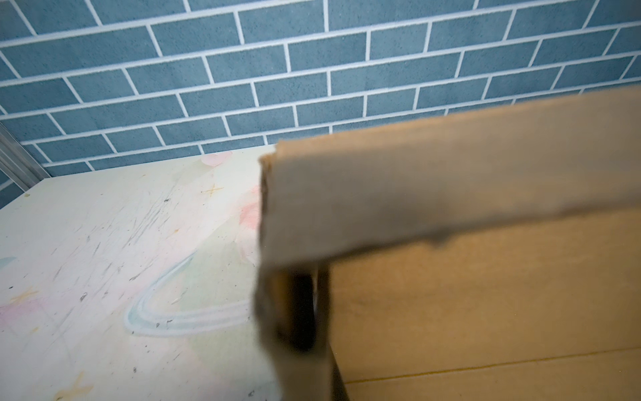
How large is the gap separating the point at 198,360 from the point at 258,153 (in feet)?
0.969

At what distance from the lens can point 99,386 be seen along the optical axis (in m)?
0.152

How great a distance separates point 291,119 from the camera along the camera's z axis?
0.415 metres

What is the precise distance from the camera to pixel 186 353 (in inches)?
6.35

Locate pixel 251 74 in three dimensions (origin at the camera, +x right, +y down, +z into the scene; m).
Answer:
(-0.098, -0.219, 0.365)

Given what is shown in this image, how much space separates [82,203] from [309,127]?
37.3 centimetres

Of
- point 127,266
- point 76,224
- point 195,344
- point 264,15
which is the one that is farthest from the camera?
point 264,15

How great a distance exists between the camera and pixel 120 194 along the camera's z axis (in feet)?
1.100

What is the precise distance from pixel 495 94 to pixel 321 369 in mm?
544

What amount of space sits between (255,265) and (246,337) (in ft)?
0.202

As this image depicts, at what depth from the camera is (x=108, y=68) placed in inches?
13.57

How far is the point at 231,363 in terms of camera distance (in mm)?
153

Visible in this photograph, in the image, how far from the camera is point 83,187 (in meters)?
0.364

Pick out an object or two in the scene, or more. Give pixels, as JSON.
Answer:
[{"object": "cardboard", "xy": [451, 208]}]

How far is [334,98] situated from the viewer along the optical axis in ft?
1.302

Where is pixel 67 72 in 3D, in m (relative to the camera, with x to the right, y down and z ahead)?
(-0.372, -0.211, 0.344)

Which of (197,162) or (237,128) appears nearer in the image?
(197,162)

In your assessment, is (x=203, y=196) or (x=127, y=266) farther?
(x=203, y=196)
